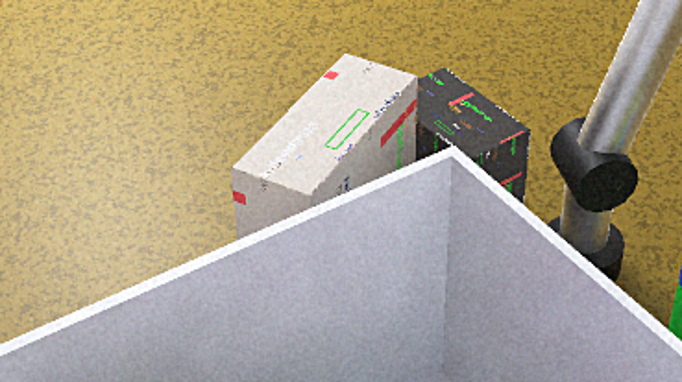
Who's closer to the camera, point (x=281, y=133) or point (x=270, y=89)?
point (x=281, y=133)
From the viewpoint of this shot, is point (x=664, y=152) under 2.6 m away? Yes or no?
yes
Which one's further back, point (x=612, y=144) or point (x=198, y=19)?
point (x=198, y=19)
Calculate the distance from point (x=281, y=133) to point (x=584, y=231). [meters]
0.30 m
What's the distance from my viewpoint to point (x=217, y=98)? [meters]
1.29 m
